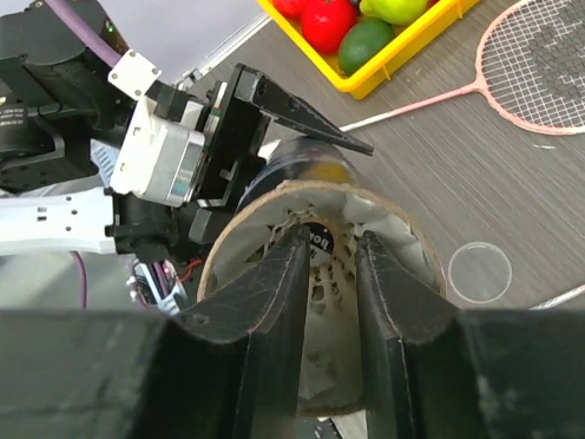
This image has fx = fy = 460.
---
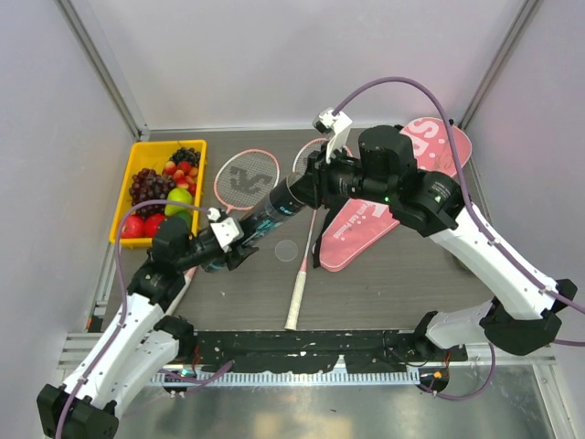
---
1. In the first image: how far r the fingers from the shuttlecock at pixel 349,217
1.0 cm
